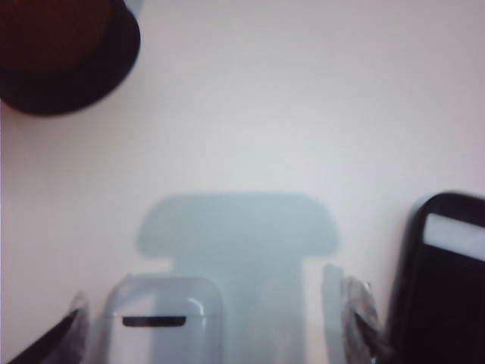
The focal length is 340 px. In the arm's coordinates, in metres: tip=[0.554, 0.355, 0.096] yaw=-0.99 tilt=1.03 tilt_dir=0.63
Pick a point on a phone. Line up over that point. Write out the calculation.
Phone: pixel (436, 316)
Spot straight below the gripper: (233, 328)
Error right in the picture ≈ 0.072 m
Error up in the picture ≈ 0.004 m
Picture right, in the arm's axes = (cos(yaw), sin(yaw)) = (cos(-0.99), sin(-0.99)) = (0.549, -0.836)
Picture up, in the arm's axes = (-sin(yaw), cos(yaw)) = (0.836, 0.549)
Move = error right × picture right + error up × picture up = 0.072 × (0.549, -0.836) + 0.004 × (0.836, 0.549) = (0.043, -0.058) m
Goal = tip + move = (0.554, 0.355) + (0.043, -0.058) = (0.597, 0.297) m
Distance to move = √(0.043² + (-0.058)²) = 0.072 m
Lined up already (within 0.02 m)? 0.072 ≥ 0.02, so no
